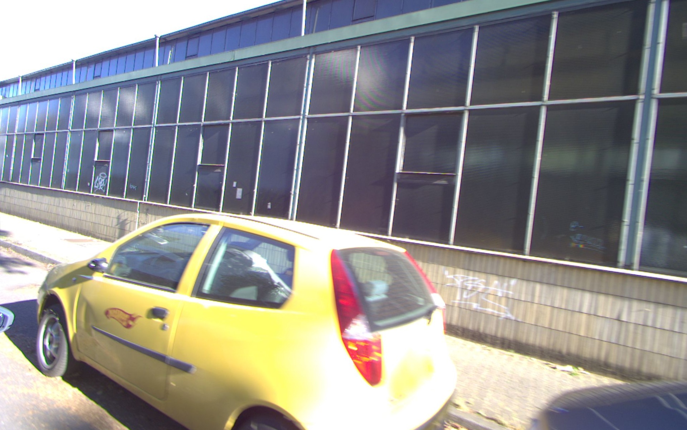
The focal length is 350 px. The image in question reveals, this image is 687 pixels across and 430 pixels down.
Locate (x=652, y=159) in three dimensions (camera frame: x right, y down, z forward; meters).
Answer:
(3.41, -0.70, 3.92)

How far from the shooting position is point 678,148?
3885 mm

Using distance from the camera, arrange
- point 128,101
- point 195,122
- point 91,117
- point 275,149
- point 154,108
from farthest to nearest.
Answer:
point 91,117
point 128,101
point 154,108
point 195,122
point 275,149

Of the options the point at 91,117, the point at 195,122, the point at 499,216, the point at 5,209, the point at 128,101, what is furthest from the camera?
the point at 5,209

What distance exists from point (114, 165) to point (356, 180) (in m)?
8.09

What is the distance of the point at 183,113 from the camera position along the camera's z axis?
8443 millimetres

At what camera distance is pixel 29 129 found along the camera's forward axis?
13.8 meters

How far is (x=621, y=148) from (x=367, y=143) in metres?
3.37

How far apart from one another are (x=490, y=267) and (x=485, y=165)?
1.35 meters

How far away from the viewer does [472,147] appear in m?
4.95

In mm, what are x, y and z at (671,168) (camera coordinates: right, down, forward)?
(3573, -590, 3863)

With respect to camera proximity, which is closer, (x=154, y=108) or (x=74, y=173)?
(x=154, y=108)

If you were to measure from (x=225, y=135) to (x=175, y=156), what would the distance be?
1.87 metres

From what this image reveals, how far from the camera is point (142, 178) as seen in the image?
932 centimetres

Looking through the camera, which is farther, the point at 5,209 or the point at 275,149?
the point at 5,209

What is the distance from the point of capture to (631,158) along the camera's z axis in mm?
4098

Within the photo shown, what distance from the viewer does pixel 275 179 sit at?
270 inches

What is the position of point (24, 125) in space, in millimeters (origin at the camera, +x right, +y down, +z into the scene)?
(-12536, -3738, 13796)

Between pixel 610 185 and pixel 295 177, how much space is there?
4.75 metres

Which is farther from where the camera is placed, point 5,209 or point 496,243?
point 5,209

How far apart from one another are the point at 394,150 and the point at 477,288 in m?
2.35

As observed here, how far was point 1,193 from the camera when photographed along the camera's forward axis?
47.7ft

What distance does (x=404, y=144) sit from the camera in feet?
18.2
